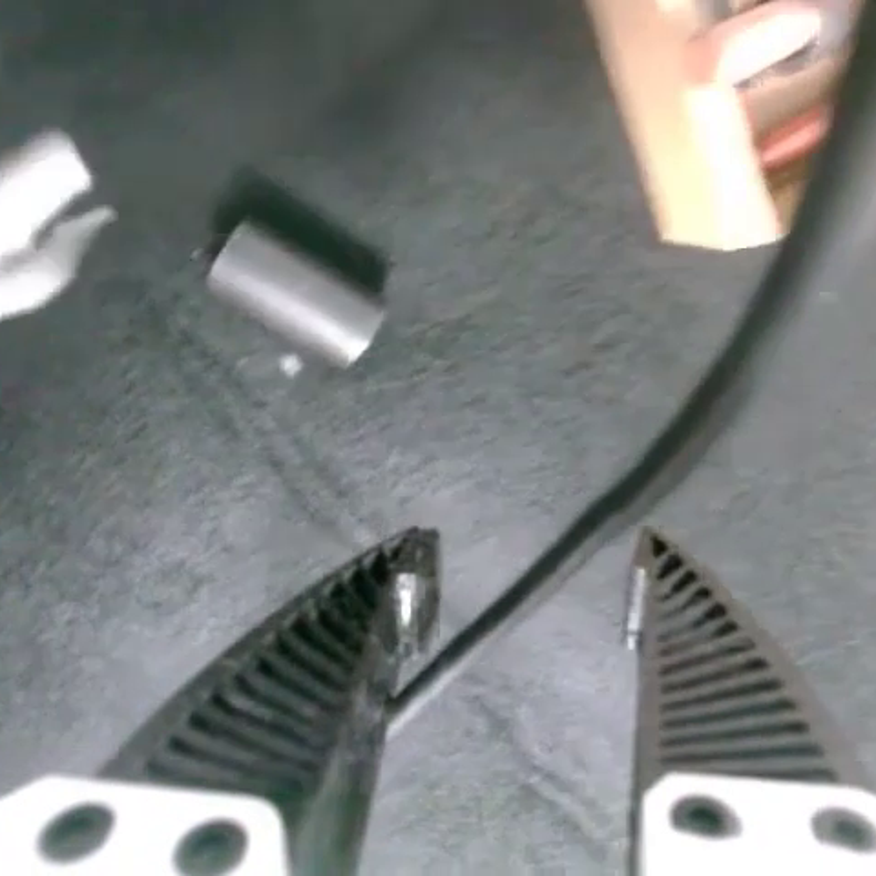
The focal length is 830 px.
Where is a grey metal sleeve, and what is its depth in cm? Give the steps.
Position in the image: (300, 300)
Opposite edges: (221, 252), (371, 342)
Apparent size = sqrt((371 - 221)^2 + (342 - 252)^2) = 175 px
Real size: about 3.9 cm
Depth = focal length * real size / apparent size = 830 * 3.9 / 175 = 18.5 cm
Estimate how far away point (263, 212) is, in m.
0.200
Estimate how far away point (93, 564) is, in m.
0.210
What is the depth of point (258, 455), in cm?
21.2
